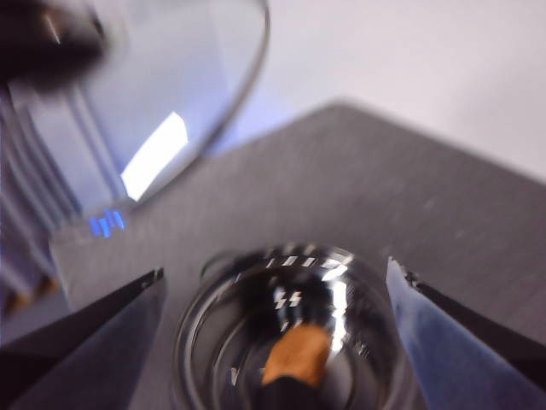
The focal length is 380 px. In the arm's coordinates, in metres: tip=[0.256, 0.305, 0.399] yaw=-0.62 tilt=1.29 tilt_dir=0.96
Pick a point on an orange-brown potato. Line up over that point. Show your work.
Orange-brown potato: at (294, 354)
Spot straight below the gripper: below the picture
Gap right in the picture ≈ 0.005 m
Gap up in the picture ≈ 0.140 m
Picture right, in the arm's axes = (cos(yaw), sin(yaw)) = (cos(-0.62), sin(-0.62)) = (0.814, -0.581)
Picture up, in the arm's axes = (-sin(yaw), cos(yaw)) = (0.581, 0.814)
Move = gap right × picture right + gap up × picture up = 0.005 × (0.814, -0.581) + 0.140 × (0.581, 0.814) = (0.085, 0.111) m
New position = tip + move = (0.256, 0.305) + (0.085, 0.111) = (0.341, 0.416) m
Length of the move = √(0.085² + 0.111²) = 0.140 m
Lined up already (within 0.02 m)? 0.140 ≥ 0.02, so no
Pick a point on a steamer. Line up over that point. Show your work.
Steamer: at (214, 342)
Spot straight below the gripper: below the picture
Gap right in the picture ≈ -0.088 m
Gap up in the picture ≈ 0.170 m
Picture right, in the arm's axes = (cos(yaw), sin(yaw)) = (cos(-0.62), sin(-0.62)) = (0.814, -0.581)
Picture up, in the arm's axes = (-sin(yaw), cos(yaw)) = (0.581, 0.814)
Move = gap right × picture right + gap up × picture up = -0.088 × (0.814, -0.581) + 0.170 × (0.581, 0.814) = (0.027, 0.190) m
New position = tip + move = (0.256, 0.305) + (0.027, 0.190) = (0.283, 0.495) m
Length of the move = √(0.027² + 0.190²) = 0.192 m
Lined up already (within 0.02 m)? 0.192 ≥ 0.02, so no
